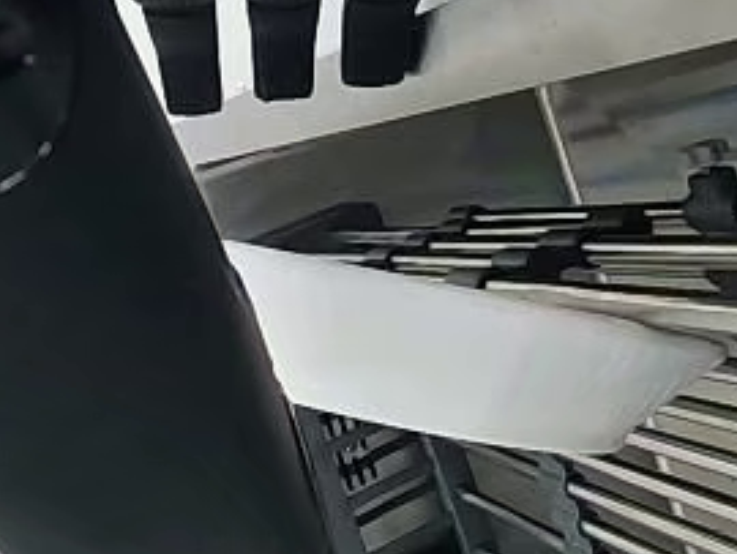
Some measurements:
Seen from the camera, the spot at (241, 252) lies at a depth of one hundred eighty-two millimetres.
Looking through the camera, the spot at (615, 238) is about two hundred thirty-four millimetres away.
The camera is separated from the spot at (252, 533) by seventy-seven millimetres.
